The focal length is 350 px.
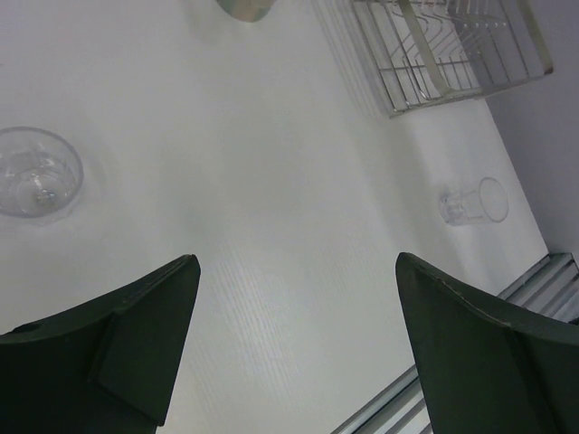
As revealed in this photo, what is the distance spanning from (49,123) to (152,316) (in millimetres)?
289

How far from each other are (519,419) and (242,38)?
1.467 feet

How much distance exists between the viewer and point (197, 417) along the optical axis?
314mm

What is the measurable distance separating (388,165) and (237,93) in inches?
8.92

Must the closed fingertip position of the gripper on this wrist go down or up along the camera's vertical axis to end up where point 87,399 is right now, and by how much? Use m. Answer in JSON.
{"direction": "down", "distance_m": 0.018}

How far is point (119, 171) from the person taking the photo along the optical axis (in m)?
0.325

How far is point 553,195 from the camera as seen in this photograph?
25.98 inches

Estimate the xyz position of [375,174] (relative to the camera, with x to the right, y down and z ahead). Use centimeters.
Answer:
(11.0, -5.9, 47.8)

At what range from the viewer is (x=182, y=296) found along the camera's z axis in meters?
0.129

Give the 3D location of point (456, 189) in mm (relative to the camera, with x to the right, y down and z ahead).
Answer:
(255, -44, 554)

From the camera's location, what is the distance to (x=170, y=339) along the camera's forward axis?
117 mm

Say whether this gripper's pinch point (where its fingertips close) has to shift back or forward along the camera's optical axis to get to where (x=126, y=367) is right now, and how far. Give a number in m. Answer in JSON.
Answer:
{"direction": "back", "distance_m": 0.061}

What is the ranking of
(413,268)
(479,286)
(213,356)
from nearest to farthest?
1. (413,268)
2. (213,356)
3. (479,286)

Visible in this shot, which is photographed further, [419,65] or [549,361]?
[419,65]

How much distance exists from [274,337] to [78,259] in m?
0.196

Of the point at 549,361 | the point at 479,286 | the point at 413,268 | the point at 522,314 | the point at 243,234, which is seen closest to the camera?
the point at 549,361

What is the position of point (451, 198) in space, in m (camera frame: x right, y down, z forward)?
(0.229, -0.028, 0.511)

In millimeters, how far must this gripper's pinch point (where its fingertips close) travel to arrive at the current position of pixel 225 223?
226

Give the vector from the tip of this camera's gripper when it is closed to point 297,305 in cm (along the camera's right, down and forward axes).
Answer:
(0.2, 7.6, 23.3)

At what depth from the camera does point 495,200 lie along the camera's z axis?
18.94 inches

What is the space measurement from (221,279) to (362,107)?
30.8 centimetres

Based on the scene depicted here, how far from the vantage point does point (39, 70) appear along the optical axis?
0.311m

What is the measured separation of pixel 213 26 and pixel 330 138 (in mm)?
190

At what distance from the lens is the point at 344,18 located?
513 mm

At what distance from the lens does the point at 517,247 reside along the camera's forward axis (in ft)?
1.977

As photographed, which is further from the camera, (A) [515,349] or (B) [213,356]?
(B) [213,356]
